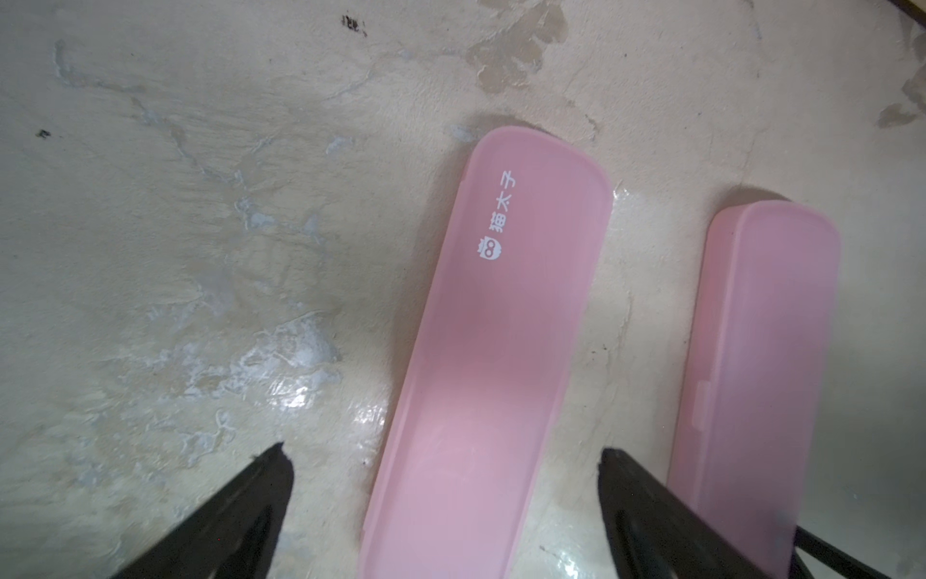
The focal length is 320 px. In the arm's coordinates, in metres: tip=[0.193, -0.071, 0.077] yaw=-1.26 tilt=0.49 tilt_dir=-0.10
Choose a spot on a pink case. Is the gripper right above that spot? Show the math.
Pink case: at (486, 377)
Spot straight below the gripper: (427, 401)
Gap right in the image: about 0.027 m
Gap up in the image: about 0.008 m
Image right, in the arm's axes = (cos(yaw), sin(yaw)) = (cos(-1.26), sin(-1.26)) = (0.306, -0.952)
Image up, in the arm's axes = (-sin(yaw), cos(yaw)) = (0.952, 0.306)
Move = gap right * image right + gap up * image up = 0.027 * (0.306, -0.952) + 0.008 * (0.952, 0.306) = (0.016, -0.023) m
Target = tip + move = (0.193, -0.071) + (0.016, -0.023) = (0.209, -0.094) m
Distance to move = sqrt(0.016^2 + (-0.023)^2) = 0.028 m
Lined up (within 0.02 m)? 0.028 >= 0.02, so no
